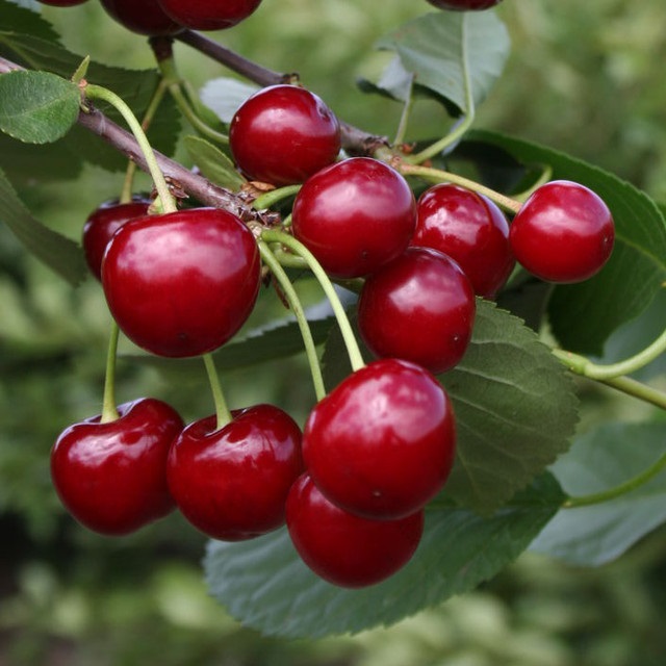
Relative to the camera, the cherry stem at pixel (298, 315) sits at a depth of 20.1cm.
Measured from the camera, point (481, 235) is 22.6cm away.
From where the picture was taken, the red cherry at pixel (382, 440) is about 18.5cm away.
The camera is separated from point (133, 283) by 19.3cm.
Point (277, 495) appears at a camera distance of 21.4cm.
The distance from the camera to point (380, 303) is 20.7cm.
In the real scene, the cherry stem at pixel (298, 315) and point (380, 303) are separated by 1.2cm, point to point.
